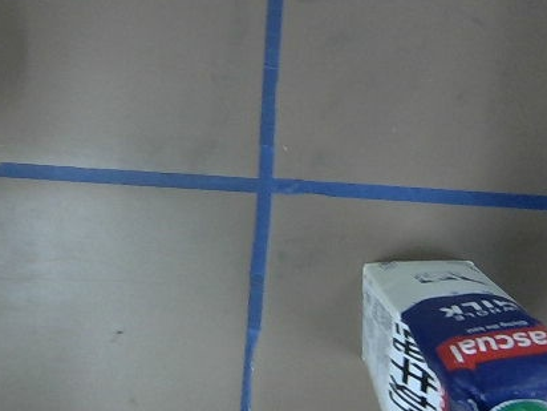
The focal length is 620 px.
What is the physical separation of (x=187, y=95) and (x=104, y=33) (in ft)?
0.212

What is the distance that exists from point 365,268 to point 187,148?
0.144 metres

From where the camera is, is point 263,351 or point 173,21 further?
point 263,351

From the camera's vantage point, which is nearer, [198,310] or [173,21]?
[173,21]

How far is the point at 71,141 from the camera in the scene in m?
0.410

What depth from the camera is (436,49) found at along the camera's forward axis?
1.306ft

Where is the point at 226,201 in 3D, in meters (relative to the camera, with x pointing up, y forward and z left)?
(0.003, 0.416, 0.032)

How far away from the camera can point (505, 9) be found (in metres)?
0.394

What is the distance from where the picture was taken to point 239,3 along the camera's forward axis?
0.394m

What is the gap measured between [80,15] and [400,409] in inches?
11.96

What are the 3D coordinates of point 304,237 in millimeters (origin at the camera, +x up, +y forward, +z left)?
(-22, 419, -21)

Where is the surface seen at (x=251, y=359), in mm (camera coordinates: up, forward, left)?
(-109, 435, 15)

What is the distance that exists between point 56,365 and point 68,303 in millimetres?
46

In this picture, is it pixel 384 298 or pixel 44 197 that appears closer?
pixel 384 298

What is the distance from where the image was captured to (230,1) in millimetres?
394

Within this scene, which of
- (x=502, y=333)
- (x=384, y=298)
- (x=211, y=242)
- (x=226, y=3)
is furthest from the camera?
(x=211, y=242)

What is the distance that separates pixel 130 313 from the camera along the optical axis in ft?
1.408

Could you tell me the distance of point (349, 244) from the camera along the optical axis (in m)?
0.420

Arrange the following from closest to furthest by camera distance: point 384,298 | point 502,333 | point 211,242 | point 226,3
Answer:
point 502,333 < point 384,298 < point 226,3 < point 211,242

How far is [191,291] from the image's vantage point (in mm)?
426

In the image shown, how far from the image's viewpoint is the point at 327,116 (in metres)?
0.406

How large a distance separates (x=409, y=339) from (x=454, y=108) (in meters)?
0.169

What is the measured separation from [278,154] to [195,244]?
8.2cm
